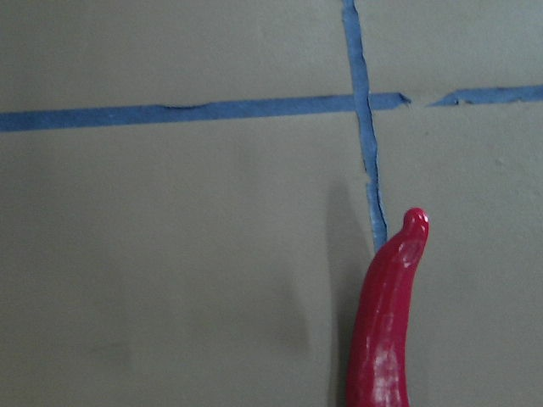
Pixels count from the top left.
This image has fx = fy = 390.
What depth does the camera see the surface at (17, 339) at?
18.3 cm from the camera.
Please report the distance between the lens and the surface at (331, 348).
The surface at (331, 348) sits about 20.4 cm away.
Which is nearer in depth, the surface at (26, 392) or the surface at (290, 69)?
That would be the surface at (26, 392).
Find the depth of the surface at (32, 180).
Roughly 19.3 cm from the viewpoint.
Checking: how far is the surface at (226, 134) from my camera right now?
I'd say 21.0 cm.
